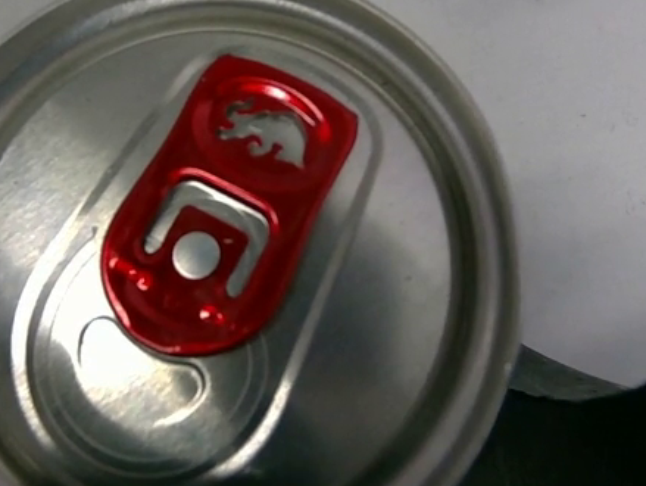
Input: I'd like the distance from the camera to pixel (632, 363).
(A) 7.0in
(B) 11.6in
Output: A
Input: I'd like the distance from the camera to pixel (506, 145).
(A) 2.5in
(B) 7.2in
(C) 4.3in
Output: B
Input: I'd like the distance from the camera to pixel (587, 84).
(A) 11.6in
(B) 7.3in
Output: B
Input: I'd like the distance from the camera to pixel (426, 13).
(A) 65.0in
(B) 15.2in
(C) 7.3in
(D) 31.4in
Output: C
